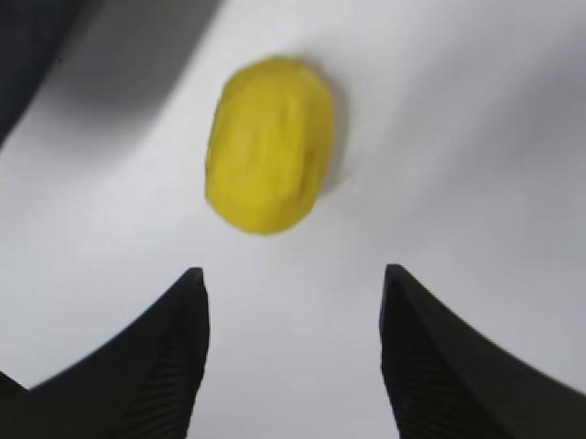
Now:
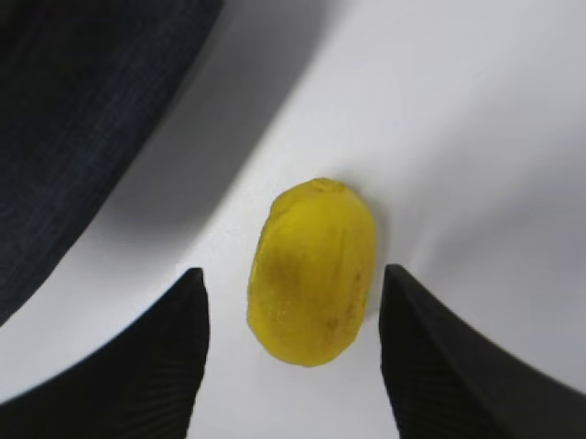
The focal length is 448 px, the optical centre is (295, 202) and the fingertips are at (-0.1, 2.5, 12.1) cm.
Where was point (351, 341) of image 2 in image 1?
[308, 212]
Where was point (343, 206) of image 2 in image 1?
[297, 87]
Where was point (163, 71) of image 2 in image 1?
out of view
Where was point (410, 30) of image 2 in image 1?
out of view
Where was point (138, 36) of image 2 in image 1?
out of view
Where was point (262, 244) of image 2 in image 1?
[212, 130]
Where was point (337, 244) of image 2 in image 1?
[289, 126]
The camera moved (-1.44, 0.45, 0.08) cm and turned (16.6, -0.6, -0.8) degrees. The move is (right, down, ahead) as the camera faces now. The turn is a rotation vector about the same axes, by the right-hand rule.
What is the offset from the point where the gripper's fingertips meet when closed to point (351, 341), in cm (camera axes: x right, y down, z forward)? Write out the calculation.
Match in image 1: (308, 212)
Lens distortion: small
Corrected for the turn = (308, 212) rotated by (-16.6, 0.6, 0.8) degrees = (312, 347)
Shift in x = 312 − 351 = -39 px
Pixels from centre = 312 − 295 = 17 px
Depth = (focal length × move right − pixels from centre × move ahead) / shift = (448 × (-1.44) − 17 × 0.08) / (-39) = (-645.12 − 1.36) / (-39) = -646.48 / (-39) = 16.6 cm
Right of the camera = (x − centre x) × depth / focal length = (351 − 295) × 16.6 / 448 = 2.1 cm
Down from the camera = (y − centre y) × depth / focal length = (341 − 202) × 16.6 / 448 = 5.2 cm
Offset = (right, down, depth) − fingertips = (2.1, 5.2, 16.6) − (-0.1, 2.5, 12.1) = (2.2, 2.7, 4.5) cm
Between the fingers? no
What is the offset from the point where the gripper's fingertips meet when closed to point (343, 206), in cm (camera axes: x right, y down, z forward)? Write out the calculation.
Match in image 1: (297, 87)
Lens distortion: small
Corrected for the turn = (297, 87) rotated by (-16.6, 0.6, 0.8) degrees = (302, 219)
Shift in x = 302 − 343 = -41 px
Pixels from centre = 302 − 295 = 7 px
Depth = (focal length × move right − pixels from centre × move ahead) / shift = (448 × (-1.44) − 7 × 0.08) / (-41) = (-645.12 − 0.56) / (-41) = -645.68 / (-41) = 15.7 cm
Right of the camera = (x − centre x) × depth / focal length = (343 − 295) × 15.7 / 448 = 1.7 cm
Down from the camera = (y − centre y) × depth / focal length = (206 − 202) × 15.7 / 448 = 0.1 cm
Offset = (right, down, depth) − fingertips = (1.7, 0.1, 15.7) − (-0.1, 2.5, 12.1) = (1.8, -2.4, 3.6) cm
Between the fingers? no
